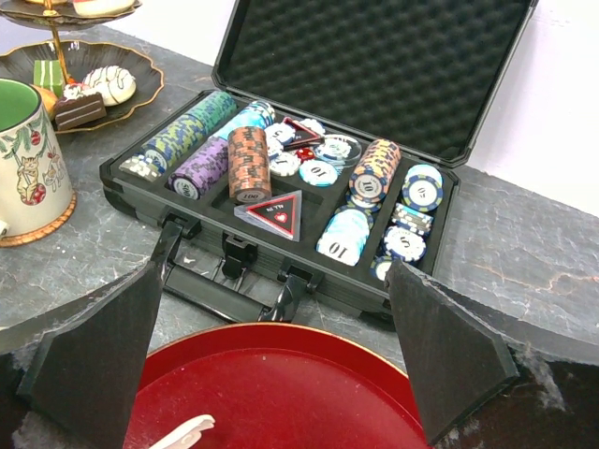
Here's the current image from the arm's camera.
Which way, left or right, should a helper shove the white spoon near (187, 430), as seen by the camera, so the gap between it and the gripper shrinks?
right

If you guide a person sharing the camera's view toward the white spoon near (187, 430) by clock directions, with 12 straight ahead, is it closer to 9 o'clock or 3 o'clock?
9 o'clock

